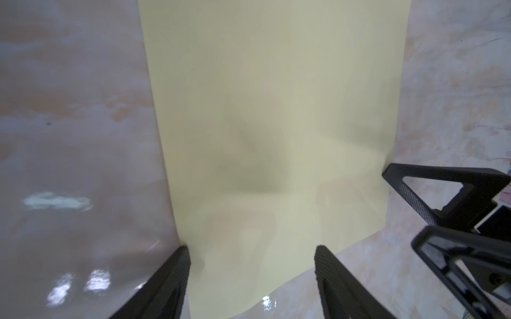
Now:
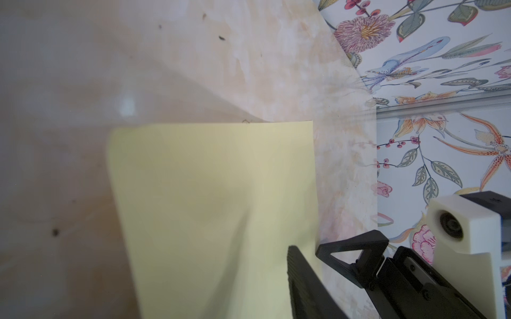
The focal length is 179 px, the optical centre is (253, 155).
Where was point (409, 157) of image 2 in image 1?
out of view
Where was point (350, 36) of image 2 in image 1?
out of view
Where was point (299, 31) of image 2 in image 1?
out of view
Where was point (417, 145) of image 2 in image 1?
out of view
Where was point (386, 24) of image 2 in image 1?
out of view
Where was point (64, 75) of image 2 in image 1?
out of view
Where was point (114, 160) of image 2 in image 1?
out of view
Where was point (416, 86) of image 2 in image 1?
out of view
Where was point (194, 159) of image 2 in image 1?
out of view
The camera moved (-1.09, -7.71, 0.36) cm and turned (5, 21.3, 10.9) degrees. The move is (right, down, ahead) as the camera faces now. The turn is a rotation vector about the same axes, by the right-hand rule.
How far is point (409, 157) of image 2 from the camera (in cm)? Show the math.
Match in image 1: out of view, so can't triangulate
Depth ~ 59.7 cm
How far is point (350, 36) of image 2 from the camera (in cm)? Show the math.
Match in image 1: out of view, so can't triangulate
Depth ~ 26.9 cm
